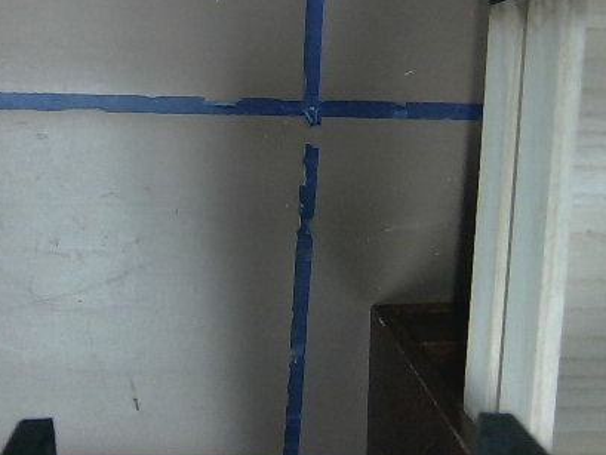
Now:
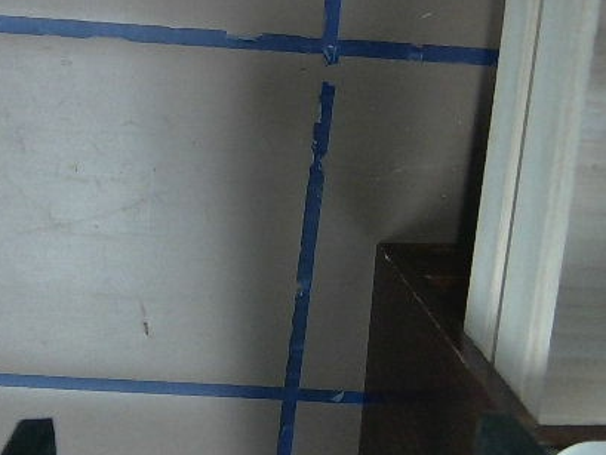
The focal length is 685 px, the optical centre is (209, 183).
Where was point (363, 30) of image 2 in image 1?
[344, 90]
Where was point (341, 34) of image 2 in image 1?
[322, 96]
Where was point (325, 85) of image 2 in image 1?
[308, 147]
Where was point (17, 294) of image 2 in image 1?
[0, 374]
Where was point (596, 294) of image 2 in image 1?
[600, 363]
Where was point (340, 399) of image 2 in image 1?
out of view
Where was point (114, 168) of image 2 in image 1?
[96, 240]
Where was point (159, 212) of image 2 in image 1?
[144, 284]
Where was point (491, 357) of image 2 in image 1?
hidden
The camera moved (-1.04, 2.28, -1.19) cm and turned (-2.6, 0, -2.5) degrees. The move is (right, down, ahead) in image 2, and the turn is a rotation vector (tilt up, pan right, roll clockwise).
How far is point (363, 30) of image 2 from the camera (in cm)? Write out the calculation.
In image 1: (344, 90)
Lens distortion: small
Without the rotation = (344, 90) rotated by (2.6, 0, 2.5) degrees = (350, 64)
Shift in y = 64 - 30 = 34 px
Pixels from centre = 64 - 183 = -119 px
Depth = (focal length × move down - pixels from centre × move ahead) / shift = (685 × 2.28 - (-119) × (-1.19)) / 34 = (1561.8 - 141.61) / 34 = 1420.19 / 34 = 41.8 cm
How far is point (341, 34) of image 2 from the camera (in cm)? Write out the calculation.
In image 1: (322, 96)
Lens distortion: small
Without the rotation = (322, 96) rotated by (2.6, 0, 2.5) degrees = (327, 69)
Shift in y = 69 - 34 = 35 px
Pixels from centre = 69 - 183 = -114 px
Depth = (focal length × move down - pixels from centre × move ahead) / shift = (685 × 2.28 - (-114) × (-1.19)) / 35 = (1561.8 - 135.66) / 35 = 1426.14 / 35 = 40.7 cm
